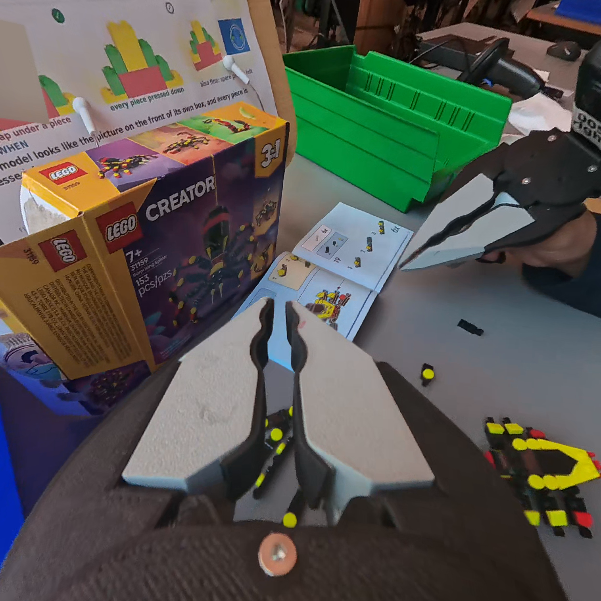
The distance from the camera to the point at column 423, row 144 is 381 millimetres.
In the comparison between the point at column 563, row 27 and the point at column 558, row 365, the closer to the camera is the point at column 558, row 365.
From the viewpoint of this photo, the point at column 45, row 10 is 194 millimetres away.
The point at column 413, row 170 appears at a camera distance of 404 millimetres.
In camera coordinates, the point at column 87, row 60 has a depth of 213 millimetres.
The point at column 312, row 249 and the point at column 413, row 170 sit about 159 millimetres from each other.
